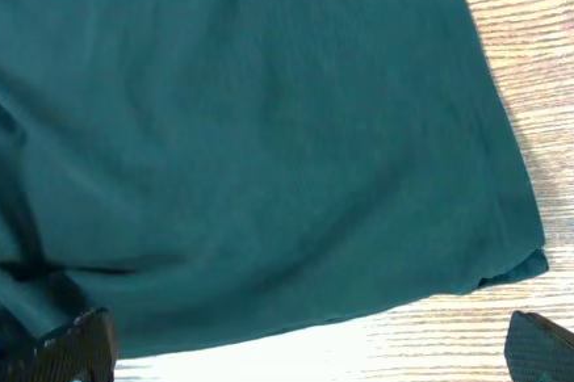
[INFO] the cloth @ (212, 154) approach depth from the fingertips: 0.174 meters
[INFO] the cloth L-R distance from jaws: left: 0.068 meters
